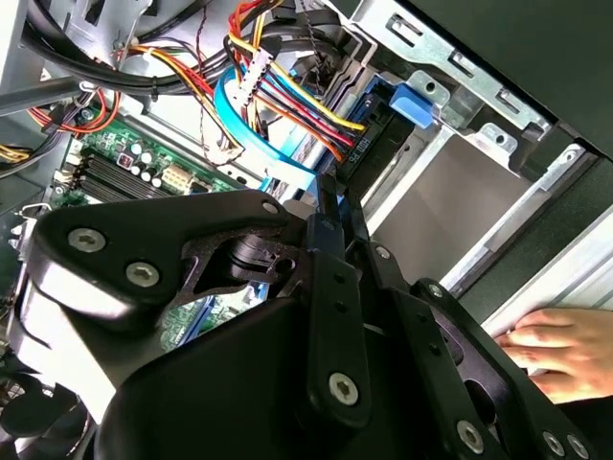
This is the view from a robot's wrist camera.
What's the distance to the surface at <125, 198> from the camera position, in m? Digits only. 0.307
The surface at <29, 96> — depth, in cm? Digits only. 21.3
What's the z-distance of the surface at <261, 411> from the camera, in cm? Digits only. 6.3
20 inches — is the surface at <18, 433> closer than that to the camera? yes
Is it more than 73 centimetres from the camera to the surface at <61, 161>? no
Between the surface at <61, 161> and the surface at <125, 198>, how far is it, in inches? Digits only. 2.3
